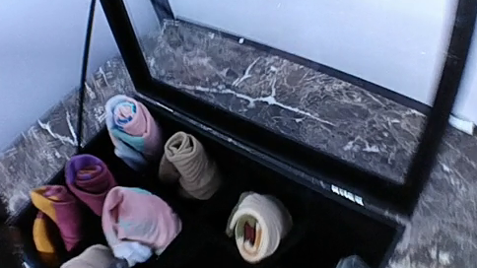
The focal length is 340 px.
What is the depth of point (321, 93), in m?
0.467
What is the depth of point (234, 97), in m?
0.501
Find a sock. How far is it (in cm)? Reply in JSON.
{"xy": [186, 164], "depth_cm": 33.4}
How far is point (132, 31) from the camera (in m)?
0.384
